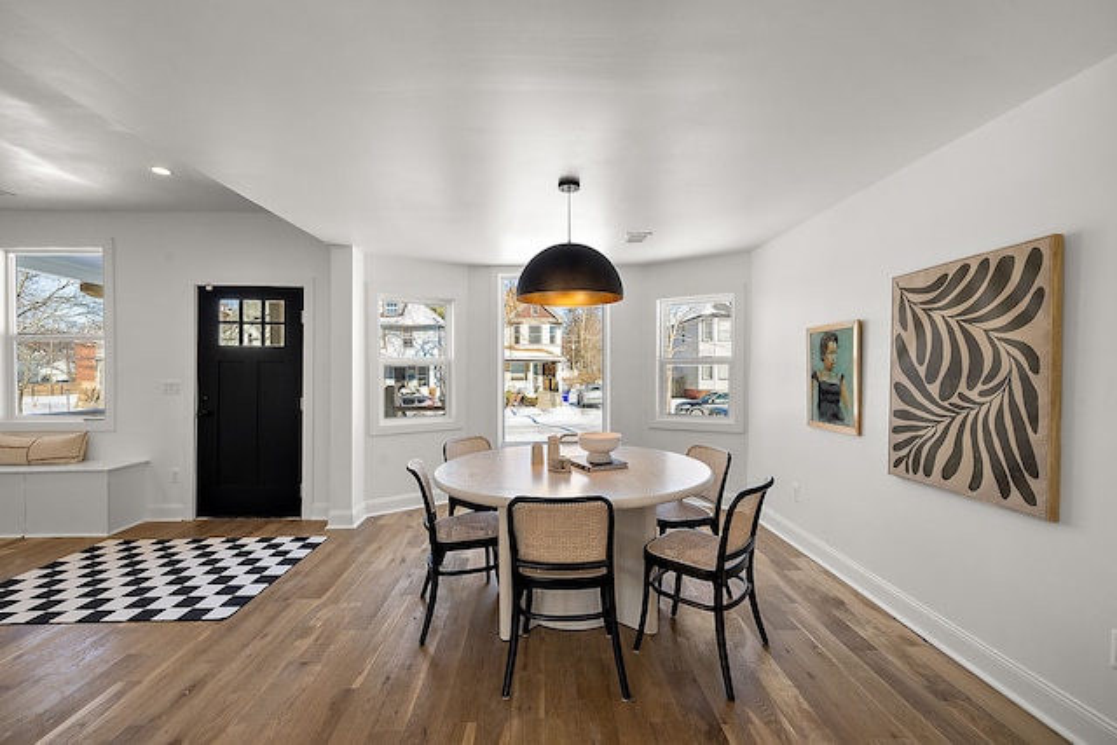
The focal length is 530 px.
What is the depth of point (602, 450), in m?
3.047
